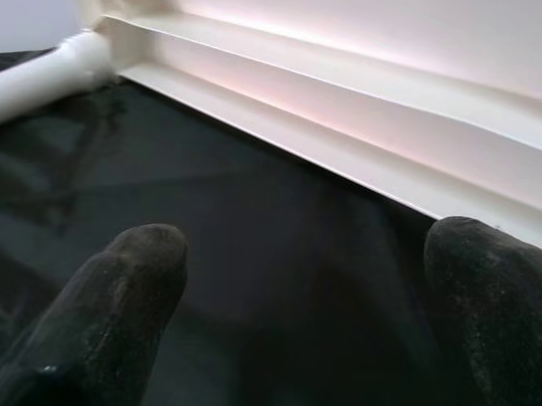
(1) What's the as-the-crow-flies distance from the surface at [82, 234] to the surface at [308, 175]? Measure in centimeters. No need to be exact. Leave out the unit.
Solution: 14
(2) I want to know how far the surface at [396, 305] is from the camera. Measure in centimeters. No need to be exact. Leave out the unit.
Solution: 18
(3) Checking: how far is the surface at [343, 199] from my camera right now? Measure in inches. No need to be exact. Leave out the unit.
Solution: 9
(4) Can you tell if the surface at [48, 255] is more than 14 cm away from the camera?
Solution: Yes.
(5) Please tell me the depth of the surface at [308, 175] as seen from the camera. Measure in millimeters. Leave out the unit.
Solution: 257
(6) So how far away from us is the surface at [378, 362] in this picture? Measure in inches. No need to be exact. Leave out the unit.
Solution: 6
